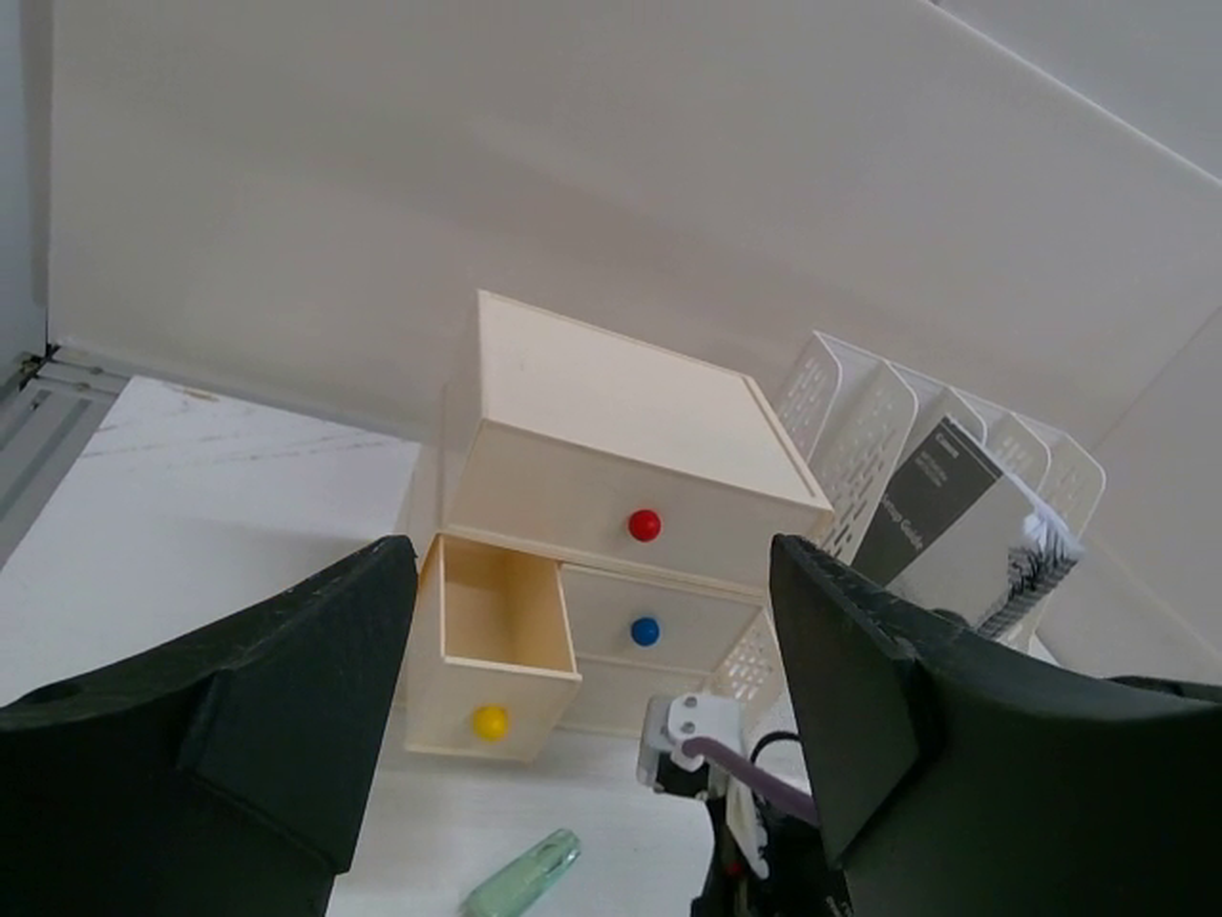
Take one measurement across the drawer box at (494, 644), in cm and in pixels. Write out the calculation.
Physical size ≈ 11.5 cm
Endpoints: (484, 755), (504, 552)
Size in pixels = √((504 − 484)² + (755 − 552)²) = 204 px
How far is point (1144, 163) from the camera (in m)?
0.748
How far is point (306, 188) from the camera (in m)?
0.635
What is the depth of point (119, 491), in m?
0.556
